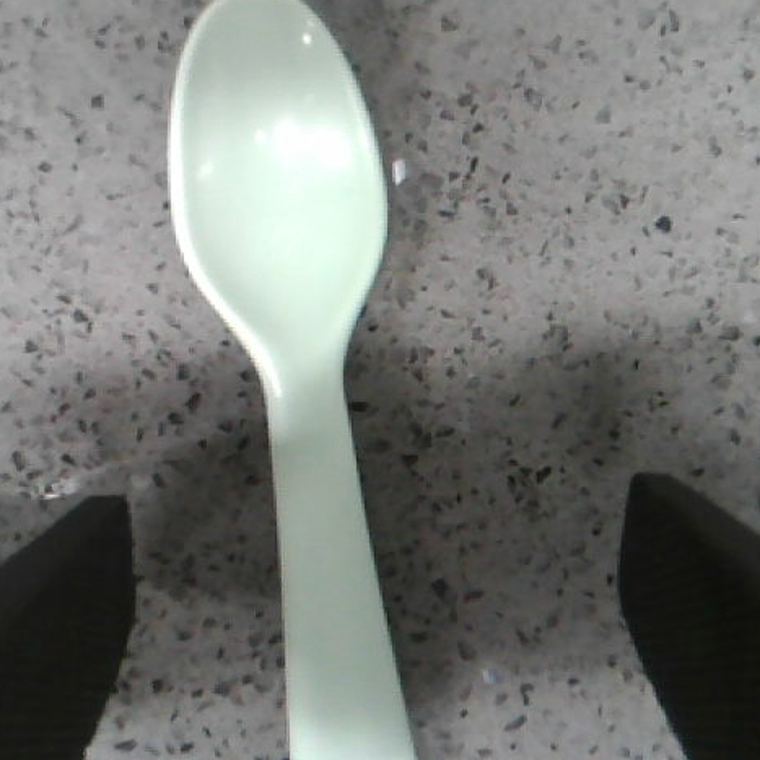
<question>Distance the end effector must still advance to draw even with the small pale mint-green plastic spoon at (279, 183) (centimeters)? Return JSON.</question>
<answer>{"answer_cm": 2.3}</answer>
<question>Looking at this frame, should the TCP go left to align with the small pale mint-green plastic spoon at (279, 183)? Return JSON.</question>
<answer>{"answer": true}</answer>
